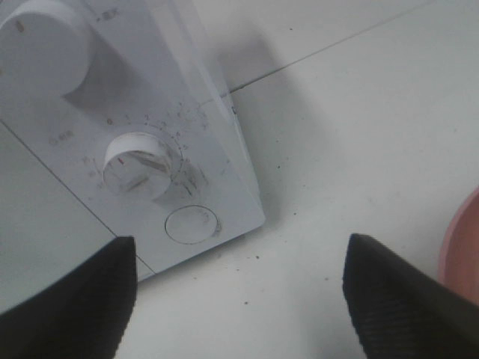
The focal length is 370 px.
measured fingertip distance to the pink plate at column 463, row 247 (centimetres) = 13.6
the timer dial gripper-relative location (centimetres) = left 5.2, up 0.0 and forward 8.7
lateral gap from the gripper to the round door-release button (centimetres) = left 2.9
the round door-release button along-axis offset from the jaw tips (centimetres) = 12.2
